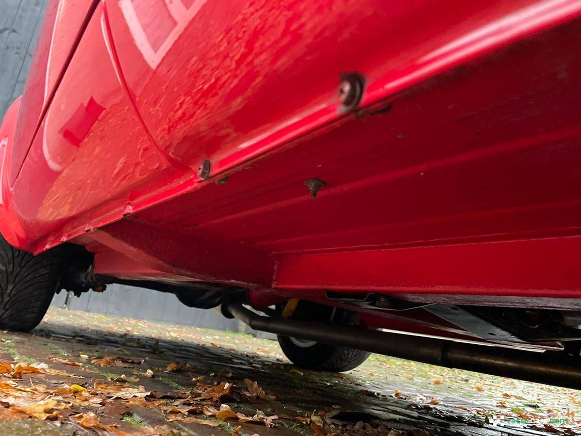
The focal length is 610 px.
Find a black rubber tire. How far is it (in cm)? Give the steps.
Position in the image: (322, 356)
Edges: (283, 350), (364, 361)
Size in pixels = √((364 - 283)² + (361 - 350)²) = 82 px
Physical size ≈ 31.3 cm
Distance from the camera = focal length · physical size / size in pixels = 610 · 31.3 / 82 = 232.8 cm
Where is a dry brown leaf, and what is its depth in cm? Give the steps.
Position in the image: (38, 410)
Edges: (9, 409), (57, 410)
Size in pixels = √((57 - 9)² + (410 - 409)²) = 48 px
Physical size ≈ 7.4 cm
Distance from the camera = focal length · physical size / size in pixels = 610 · 7.4 / 48 = 94.0 cm
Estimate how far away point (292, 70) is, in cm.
69.2
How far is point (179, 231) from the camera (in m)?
1.274
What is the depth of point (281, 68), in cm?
69.6
